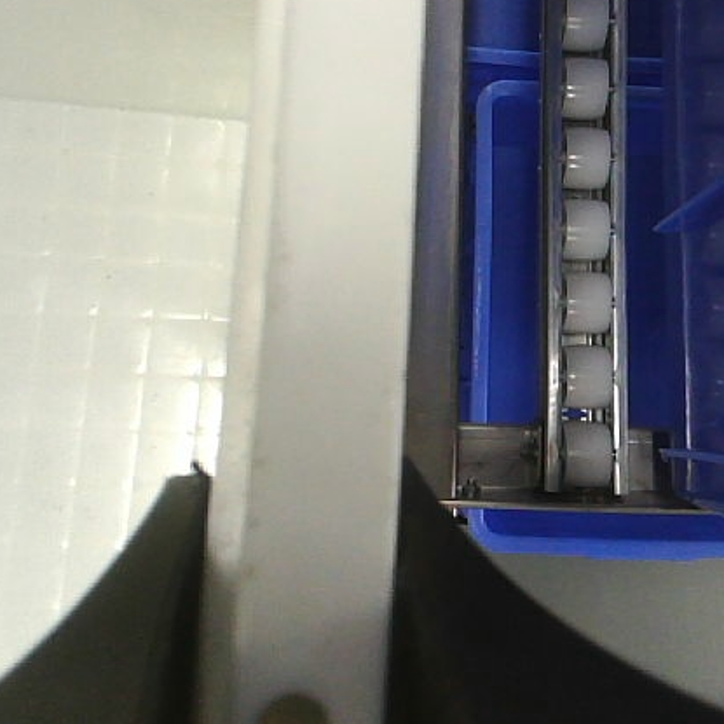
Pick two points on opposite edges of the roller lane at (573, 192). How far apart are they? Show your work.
Physical size ≈ 3.9 cm
Opposite edges: (541, 192), (623, 192)
Size in the image = 623 - 541 = 82 px
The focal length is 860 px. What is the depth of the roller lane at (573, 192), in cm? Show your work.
Depth = focal length * physical size / size in the image = 860 * 3.9 / 82 = 40.9 cm
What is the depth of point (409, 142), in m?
0.094
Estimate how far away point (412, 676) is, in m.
0.080
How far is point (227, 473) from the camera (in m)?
0.090
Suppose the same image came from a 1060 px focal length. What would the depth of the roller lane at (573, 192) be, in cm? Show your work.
Depth = focal length * physical size / size in the image = 1060 * 3.9 / 82 = 50.4 cm
